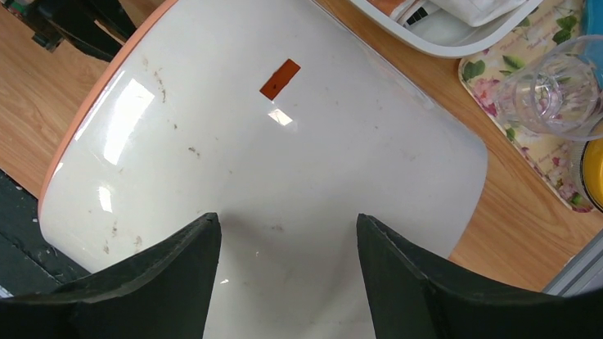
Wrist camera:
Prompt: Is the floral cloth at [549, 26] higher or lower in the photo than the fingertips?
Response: higher

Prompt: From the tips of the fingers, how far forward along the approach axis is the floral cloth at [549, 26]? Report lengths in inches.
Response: 10.7

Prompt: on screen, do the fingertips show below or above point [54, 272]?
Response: above

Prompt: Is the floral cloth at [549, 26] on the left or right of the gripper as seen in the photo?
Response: right

